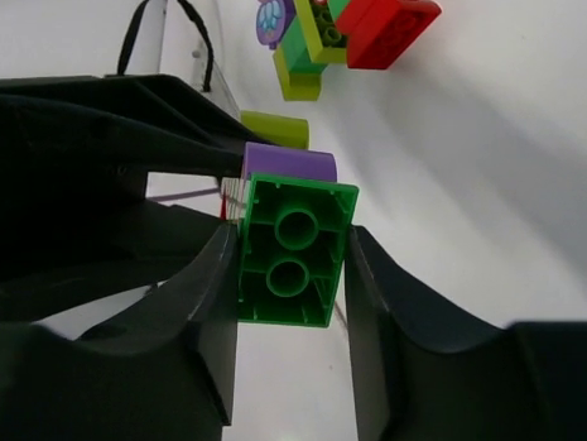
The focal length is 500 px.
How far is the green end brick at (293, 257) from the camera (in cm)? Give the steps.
Actual size: about 4.5 cm
Opposite edges: (285, 324), (303, 179)
Size in pixels = sqrt((303 - 285)^2 + (324 - 179)^2) = 146 px
Depth = focal length * actual size / size in pixels = 500 * 4.5 / 146 = 15.4 cm
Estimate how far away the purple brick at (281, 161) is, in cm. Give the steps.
Actual size: about 3.1 cm
Opposite edges: (244, 160), (335, 163)
Size in pixels = sqrt((335 - 244)^2 + (163 - 160)^2) = 91 px
Depth = focal length * actual size / size in pixels = 500 * 3.1 / 91 = 17.0 cm
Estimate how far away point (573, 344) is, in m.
0.034
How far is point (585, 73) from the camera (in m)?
0.220
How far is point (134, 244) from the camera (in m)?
0.191
